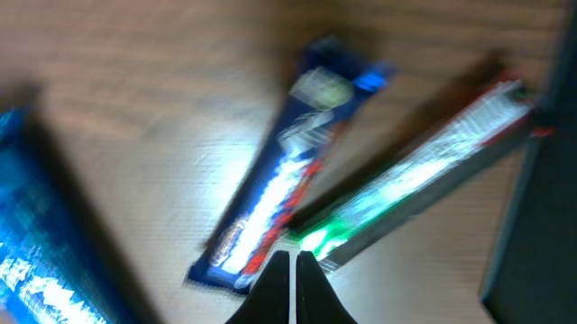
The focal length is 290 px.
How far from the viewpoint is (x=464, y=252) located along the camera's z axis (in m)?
0.172

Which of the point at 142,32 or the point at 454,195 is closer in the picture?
the point at 142,32

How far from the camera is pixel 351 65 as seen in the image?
11.9 centimetres

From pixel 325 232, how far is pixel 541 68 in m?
0.125

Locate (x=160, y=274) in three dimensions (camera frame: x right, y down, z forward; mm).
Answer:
(-82, 72, 185)

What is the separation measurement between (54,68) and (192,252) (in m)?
0.119

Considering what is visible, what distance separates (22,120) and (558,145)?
10.61 inches

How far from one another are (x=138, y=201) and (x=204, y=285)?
60 millimetres

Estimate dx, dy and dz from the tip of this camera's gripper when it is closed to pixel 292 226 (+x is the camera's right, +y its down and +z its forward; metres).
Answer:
(0.002, 0.002, 0.069)

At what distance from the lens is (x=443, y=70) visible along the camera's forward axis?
5.26 inches

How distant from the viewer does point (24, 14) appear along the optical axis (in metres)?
0.130

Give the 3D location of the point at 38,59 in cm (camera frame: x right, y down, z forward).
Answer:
(-11.9, -4.8, 13.7)

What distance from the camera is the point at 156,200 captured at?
0.537 feet

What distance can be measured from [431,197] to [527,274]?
0.085 meters

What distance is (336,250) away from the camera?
6.01 inches

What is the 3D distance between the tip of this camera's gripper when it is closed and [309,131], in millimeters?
57

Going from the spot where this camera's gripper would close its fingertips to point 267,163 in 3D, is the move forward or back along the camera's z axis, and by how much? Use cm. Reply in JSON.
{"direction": "forward", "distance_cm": 4.1}

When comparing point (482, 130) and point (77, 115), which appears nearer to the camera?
point (482, 130)

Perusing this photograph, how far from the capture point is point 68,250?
150mm

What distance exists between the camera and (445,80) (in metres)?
0.135

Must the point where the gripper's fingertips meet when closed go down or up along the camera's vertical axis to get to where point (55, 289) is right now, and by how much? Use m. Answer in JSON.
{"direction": "down", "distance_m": 0.031}

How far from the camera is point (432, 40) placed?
0.129 meters

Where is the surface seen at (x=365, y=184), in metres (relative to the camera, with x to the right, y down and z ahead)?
(0.036, 0.011, 0.141)

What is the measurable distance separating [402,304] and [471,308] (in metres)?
0.045

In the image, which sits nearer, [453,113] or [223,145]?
[453,113]
